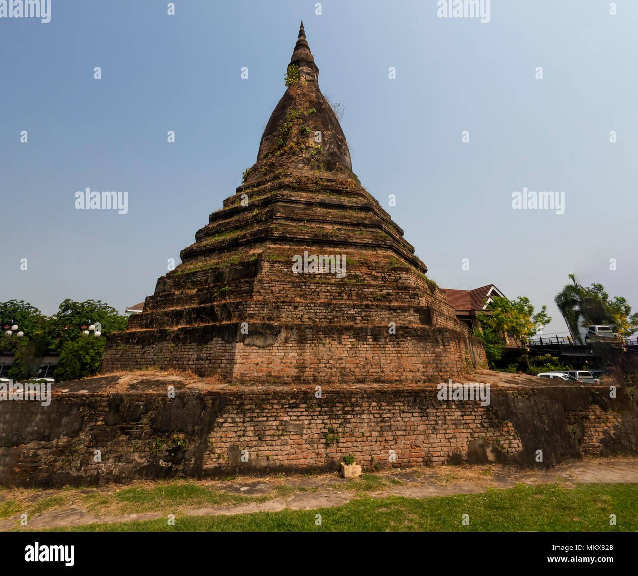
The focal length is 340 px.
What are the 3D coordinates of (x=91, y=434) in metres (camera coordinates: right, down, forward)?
(-4.31, 2.77, 6.50)

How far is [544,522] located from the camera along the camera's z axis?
4871 mm

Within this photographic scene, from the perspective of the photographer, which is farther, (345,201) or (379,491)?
(345,201)

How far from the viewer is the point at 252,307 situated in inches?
328

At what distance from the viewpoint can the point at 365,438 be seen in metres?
6.94

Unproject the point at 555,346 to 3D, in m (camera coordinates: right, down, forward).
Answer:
(18.06, 4.46, 26.25)

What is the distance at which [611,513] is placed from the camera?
516 cm

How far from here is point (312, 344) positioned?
26.3ft

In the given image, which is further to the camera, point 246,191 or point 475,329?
point 475,329

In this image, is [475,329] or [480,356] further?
[475,329]

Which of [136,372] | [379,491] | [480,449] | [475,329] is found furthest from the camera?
[475,329]

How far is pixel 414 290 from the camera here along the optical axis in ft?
31.5

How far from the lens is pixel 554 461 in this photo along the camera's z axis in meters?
7.48

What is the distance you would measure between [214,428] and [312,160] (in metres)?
10.3

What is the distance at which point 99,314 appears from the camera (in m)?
25.8

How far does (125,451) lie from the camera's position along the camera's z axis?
6445 mm

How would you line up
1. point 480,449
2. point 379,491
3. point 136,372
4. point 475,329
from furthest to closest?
point 475,329
point 136,372
point 480,449
point 379,491

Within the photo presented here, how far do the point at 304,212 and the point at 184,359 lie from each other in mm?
5591

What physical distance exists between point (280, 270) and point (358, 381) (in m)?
3.55

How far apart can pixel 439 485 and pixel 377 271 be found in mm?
5473

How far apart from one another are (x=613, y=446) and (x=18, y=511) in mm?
11945

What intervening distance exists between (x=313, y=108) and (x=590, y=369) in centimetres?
2709

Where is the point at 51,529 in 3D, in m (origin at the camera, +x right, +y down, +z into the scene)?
(-3.67, 3.31, 4.73)
